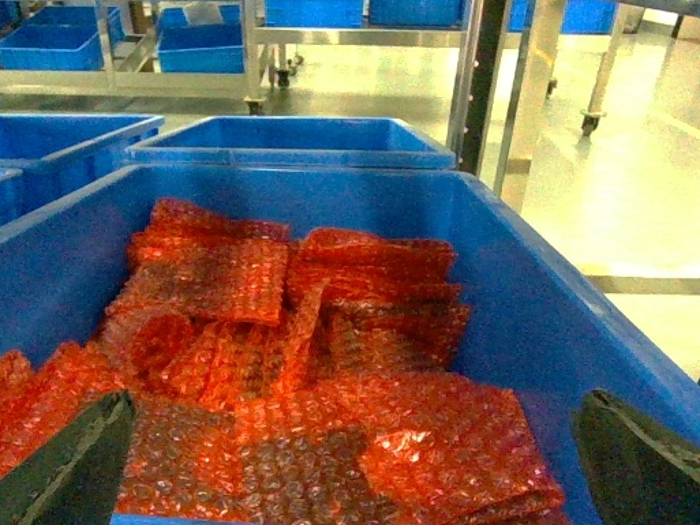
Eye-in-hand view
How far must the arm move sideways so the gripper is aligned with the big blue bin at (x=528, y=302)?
right: 0.123 m
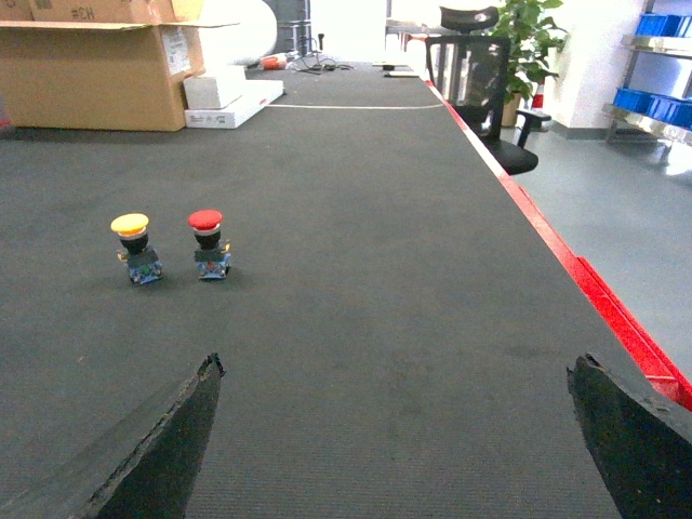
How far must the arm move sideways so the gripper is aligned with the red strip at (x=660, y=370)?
right: 0.279 m
